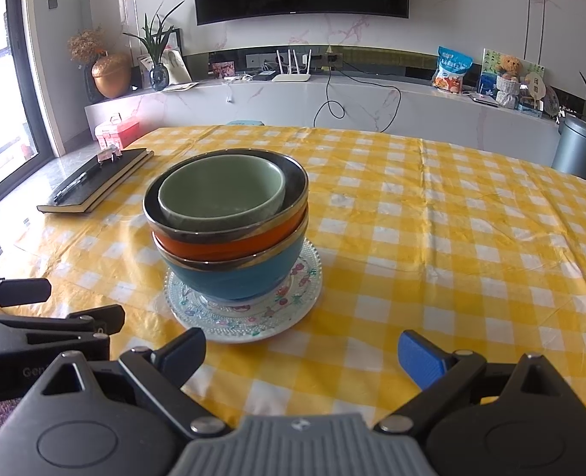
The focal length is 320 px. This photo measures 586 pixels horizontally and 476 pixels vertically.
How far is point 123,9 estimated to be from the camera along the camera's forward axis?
5.364 ft

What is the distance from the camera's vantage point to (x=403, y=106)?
4.790ft

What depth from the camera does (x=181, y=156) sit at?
22.89 inches

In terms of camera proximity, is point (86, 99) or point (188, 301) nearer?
point (188, 301)

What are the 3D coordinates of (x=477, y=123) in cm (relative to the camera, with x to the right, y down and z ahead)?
(93.7, -60.5, 137.7)

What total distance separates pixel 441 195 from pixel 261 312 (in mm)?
317

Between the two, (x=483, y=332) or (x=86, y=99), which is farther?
(x=86, y=99)

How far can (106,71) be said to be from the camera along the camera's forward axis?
1.76 metres

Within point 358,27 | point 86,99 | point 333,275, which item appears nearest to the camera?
point 333,275

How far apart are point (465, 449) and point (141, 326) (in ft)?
0.95

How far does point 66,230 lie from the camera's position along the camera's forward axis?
41.4 cm

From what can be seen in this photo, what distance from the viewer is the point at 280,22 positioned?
1.57 meters

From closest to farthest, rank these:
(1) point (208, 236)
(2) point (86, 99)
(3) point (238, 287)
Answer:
(1) point (208, 236), (3) point (238, 287), (2) point (86, 99)

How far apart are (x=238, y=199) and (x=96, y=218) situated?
0.31 meters

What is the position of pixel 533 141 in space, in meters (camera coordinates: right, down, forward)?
(1.279, -0.542, 1.304)

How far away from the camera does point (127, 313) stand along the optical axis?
0.28 meters

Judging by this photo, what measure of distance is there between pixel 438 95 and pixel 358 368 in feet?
5.16

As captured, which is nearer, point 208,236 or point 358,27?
point 208,236

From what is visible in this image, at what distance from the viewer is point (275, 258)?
0.740 ft

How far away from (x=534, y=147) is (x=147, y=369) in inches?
74.86

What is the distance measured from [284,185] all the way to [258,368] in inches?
5.63

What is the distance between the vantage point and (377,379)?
224 millimetres

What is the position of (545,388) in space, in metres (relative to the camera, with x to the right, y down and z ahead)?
(0.070, 0.040, 0.060)
